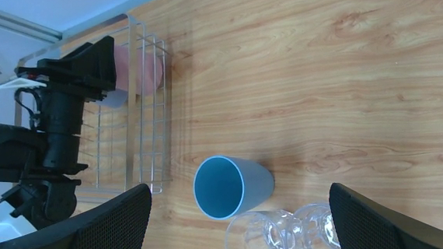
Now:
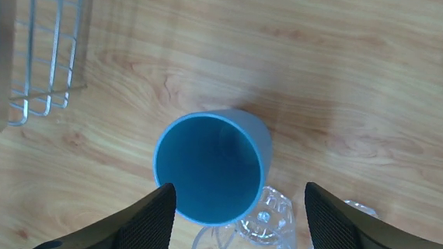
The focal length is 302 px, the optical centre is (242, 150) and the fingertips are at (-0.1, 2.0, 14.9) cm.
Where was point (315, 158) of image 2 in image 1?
[303, 181]
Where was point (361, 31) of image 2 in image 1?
[301, 98]
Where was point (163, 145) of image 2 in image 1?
[197, 185]
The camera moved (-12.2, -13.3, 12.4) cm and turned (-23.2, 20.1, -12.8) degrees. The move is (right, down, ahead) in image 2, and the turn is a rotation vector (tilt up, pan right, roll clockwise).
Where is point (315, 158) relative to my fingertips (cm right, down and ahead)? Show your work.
In image 1: (303, 181)
Lens distortion: small
Without the rotation = (303, 181) rotated by (23.2, -20.1, 12.8) degrees = (201, 57)
Parallax in x = 201 - 315 = -114 px
Pixels from centre = 201 - 242 = -41 px
Depth = (focal length * move right - pixels from centre * move ahead) / parallax = (302 * (-12.2) - (-41) * 12.4) / (-114) = (-3684.4 - (-508.4)) / (-114) = -3176 / (-114) = 27.9 cm
Right of the camera = (x - centre x) * depth / focal length = (315 - 242) * 27.9 / 302 = 6.7 cm
Down from the camera = (y - centre y) * depth / focal length = (158 - 150) * 27.9 / 302 = 0.7 cm
From the fingertips = (right, down, depth) - fingertips = (6.7, 0.7, 27.9) - (-0.1, 2.0, 14.9) = (6.8, -1.3, 13.0) cm
Would the fingertips close on that exact spot? no
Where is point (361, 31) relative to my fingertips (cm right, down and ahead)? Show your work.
In image 1: (301, 98)
Lens distortion: small
Without the rotation = (301, 98) rotated by (23.2, -20.1, 12.8) degrees = (221, -39)
Parallax in x = 221 - 361 = -140 px
Pixels from centre = 221 - 242 = -21 px
Depth = (focal length * move right - pixels from centre * move ahead) / parallax = (302 * (-12.2) - (-21) * 12.4) / (-140) = (-3684.4 - (-260.4)) / (-140) = -3424 / (-140) = 24.5 cm
Right of the camera = (x - centre x) * depth / focal length = (361 - 242) * 24.5 / 302 = 9.7 cm
Down from the camera = (y - centre y) * depth / focal length = (31 - 150) * 24.5 / 302 = -9.7 cm
From the fingertips = (right, down, depth) - fingertips = (9.7, -9.7, 24.5) - (-0.1, 2.0, 14.9) = (9.8, -11.7, 9.6) cm
Would the fingertips close on that exact spot? no
